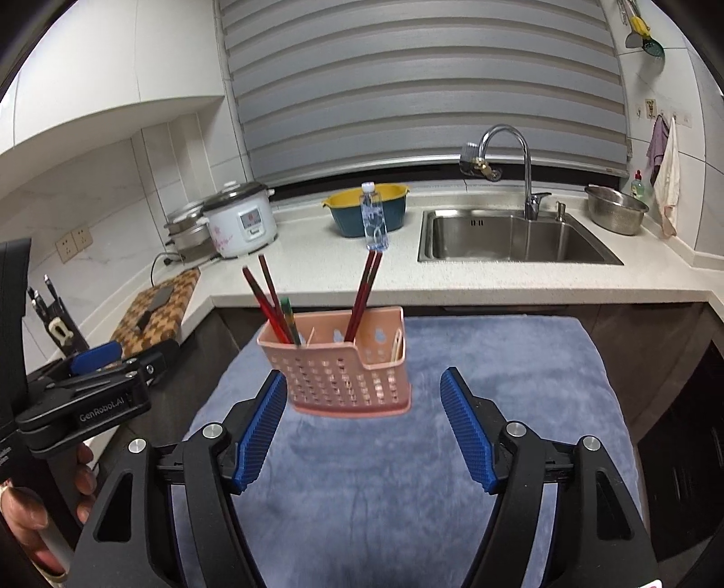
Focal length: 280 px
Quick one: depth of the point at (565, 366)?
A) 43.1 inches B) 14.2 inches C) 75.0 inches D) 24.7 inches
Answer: B)
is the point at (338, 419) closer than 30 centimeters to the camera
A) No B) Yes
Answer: A)
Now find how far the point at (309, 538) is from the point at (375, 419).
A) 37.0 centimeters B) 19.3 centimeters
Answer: B)
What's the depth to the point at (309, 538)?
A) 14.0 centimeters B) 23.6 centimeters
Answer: B)
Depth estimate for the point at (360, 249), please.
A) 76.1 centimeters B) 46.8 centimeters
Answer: A)
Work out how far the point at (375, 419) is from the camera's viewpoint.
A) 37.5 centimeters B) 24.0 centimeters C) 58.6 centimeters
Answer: A)
